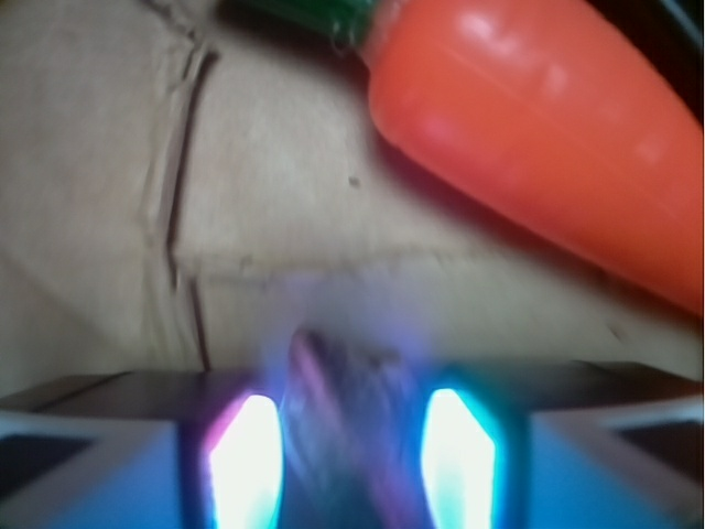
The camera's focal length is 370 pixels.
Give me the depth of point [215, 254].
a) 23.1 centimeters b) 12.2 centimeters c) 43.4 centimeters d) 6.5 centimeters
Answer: d) 6.5 centimeters
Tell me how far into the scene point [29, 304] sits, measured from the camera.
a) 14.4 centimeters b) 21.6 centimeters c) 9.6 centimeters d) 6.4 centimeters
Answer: d) 6.4 centimeters
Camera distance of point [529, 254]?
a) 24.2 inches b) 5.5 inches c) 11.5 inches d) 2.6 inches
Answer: d) 2.6 inches
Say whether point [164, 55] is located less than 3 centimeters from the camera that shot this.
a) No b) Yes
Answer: a) No
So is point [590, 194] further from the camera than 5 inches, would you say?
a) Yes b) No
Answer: b) No
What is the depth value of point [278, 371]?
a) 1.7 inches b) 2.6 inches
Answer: b) 2.6 inches
